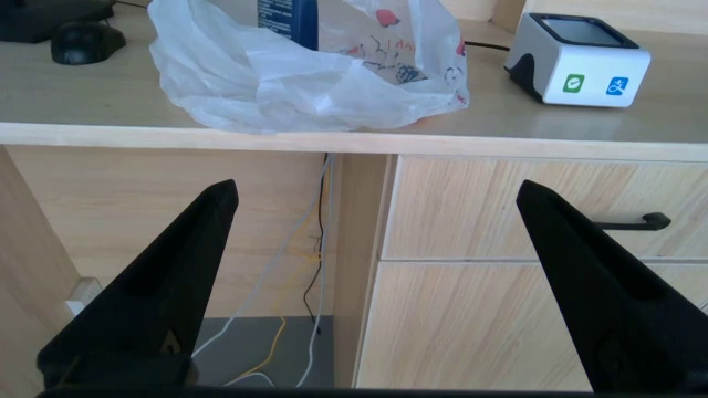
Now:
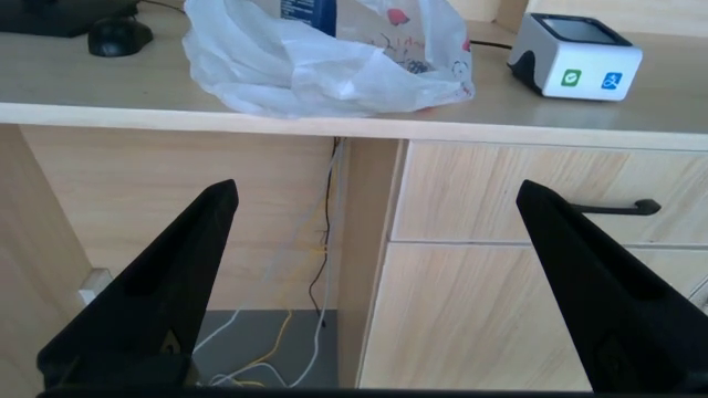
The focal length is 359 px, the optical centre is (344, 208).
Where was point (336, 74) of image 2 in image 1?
[310, 88]
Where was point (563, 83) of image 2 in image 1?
[565, 89]
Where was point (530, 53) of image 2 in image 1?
[529, 57]
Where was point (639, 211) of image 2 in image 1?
[648, 226]
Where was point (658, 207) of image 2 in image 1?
[668, 221]
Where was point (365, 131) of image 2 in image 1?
[349, 146]
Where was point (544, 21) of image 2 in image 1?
[544, 22]
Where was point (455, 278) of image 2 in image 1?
[450, 296]
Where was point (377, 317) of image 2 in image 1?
[370, 336]
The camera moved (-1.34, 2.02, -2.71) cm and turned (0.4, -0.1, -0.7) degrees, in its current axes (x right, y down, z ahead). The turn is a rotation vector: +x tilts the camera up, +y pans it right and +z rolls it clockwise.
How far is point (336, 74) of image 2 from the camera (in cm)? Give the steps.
Match in image 1: (310, 88)
Lens distortion: small
Corrected for the turn = (310, 88) rotated by (-0.4, 0.1, 0.7) degrees = (312, 90)
Parallax in x = 312 - 336 = -24 px
Pixels from centre = 312 - 344 = -32 px
Depth = (focal length × move right - pixels from centre × move ahead) / parallax = (359 × (-1.34) - (-32) × (-2.71)) / (-24) = (-481.06 - 86.72) / (-24) = -567.78 / (-24) = 23.7 cm
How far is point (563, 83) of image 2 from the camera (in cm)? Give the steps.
Match in image 1: (565, 89)
Lens distortion: small
Corrected for the turn = (565, 89) rotated by (-0.4, 0.1, 0.7) degrees = (567, 94)
Parallax in y = 94 - 83 = 11 px
Pixels from centre = 94 - 208 = -114 px
Depth = (focal length × move down - pixels from centre × move ahead) / parallax = (359 × 2.02 - (-114) × (-2.71)) / 11 = (725.18 - 308.94) / 11 = 416.24 / 11 = 37.8 cm
